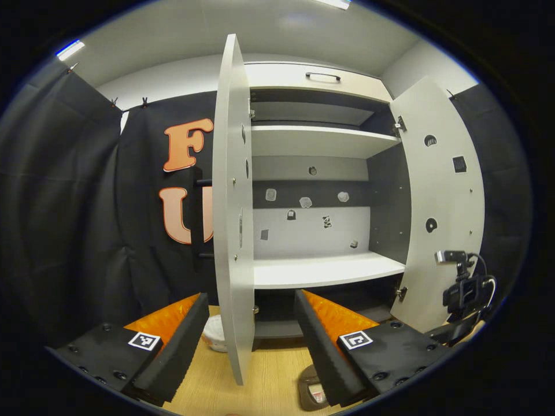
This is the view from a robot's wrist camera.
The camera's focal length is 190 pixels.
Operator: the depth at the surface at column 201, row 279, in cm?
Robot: The camera sees the surface at column 201, row 279 at a depth of 84.2 cm.
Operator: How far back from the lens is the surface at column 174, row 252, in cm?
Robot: The z-distance from the camera to the surface at column 174, row 252 is 82.8 cm.
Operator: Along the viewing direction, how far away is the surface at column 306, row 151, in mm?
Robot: Along the camera's viewing axis, the surface at column 306, row 151 is 666 mm out.
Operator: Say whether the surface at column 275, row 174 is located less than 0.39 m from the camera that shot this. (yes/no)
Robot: no
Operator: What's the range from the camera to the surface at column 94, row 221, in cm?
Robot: The distance from the camera to the surface at column 94, row 221 is 56.2 cm.
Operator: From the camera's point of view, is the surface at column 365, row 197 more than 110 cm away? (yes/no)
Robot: no
